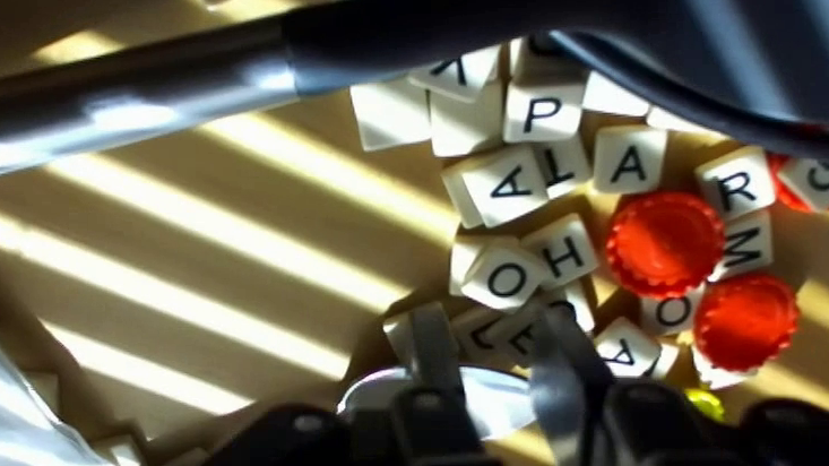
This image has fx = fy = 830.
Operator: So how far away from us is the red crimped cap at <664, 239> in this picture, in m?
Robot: 0.233 meters.
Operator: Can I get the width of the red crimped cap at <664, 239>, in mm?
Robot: 32 millimeters.
